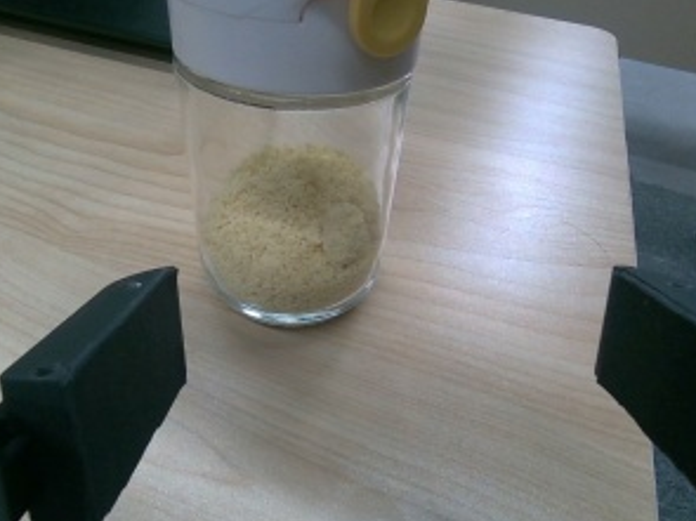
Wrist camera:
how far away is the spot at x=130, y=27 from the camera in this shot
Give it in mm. 321
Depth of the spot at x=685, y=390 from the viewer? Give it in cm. 7.7
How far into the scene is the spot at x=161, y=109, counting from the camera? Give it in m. 0.270
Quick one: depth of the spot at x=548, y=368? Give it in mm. 165
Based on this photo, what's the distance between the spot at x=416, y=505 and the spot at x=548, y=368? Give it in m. 0.065
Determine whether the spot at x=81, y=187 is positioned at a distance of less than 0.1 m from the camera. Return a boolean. False
